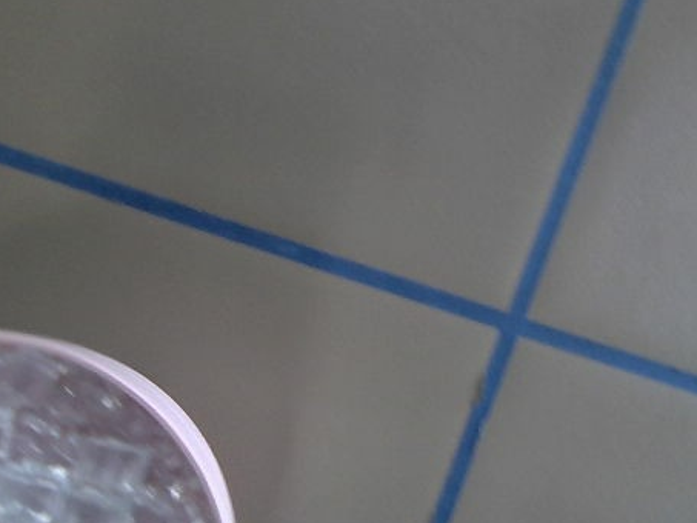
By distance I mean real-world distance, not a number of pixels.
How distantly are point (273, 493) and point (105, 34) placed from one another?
24.6cm

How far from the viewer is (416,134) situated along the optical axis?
36.1cm

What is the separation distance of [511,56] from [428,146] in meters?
0.062

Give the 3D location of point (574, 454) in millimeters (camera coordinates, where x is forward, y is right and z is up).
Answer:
(360, 118, -101)

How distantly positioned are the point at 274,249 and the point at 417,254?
0.073 m

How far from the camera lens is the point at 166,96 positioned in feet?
1.203

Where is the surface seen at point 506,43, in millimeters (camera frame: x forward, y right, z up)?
(358, 80, 110)

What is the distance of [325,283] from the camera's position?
36.4cm

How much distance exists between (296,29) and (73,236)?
152 mm

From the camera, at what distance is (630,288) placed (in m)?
0.356

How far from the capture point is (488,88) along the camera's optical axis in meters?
0.358

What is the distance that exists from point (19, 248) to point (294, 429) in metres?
0.166

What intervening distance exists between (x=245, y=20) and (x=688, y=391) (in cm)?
29.5

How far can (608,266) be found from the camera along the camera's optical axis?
0.357 meters

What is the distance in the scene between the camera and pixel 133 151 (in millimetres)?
368

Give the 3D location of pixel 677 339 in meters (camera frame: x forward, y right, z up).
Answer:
(0.356, 0.170, -0.040)

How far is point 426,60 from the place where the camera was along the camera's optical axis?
36.0 cm

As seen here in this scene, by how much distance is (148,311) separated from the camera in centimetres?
36.9
